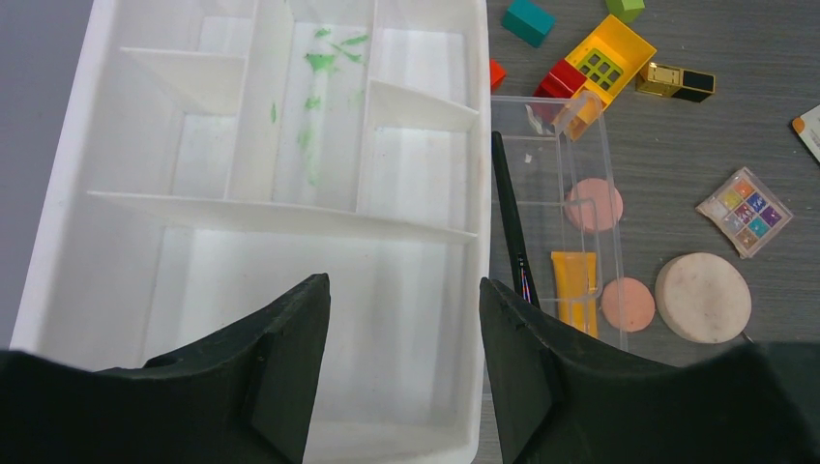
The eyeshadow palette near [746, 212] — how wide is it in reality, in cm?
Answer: About 7.2 cm, judging by the image.
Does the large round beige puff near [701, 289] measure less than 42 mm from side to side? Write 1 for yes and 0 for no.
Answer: 0
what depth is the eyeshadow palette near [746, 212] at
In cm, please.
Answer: Maybe 43.4 cm.
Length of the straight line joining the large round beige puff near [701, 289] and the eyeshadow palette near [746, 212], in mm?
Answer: About 105 mm.
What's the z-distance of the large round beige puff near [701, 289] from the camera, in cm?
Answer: The camera is 40.9 cm from the large round beige puff near [701, 289].
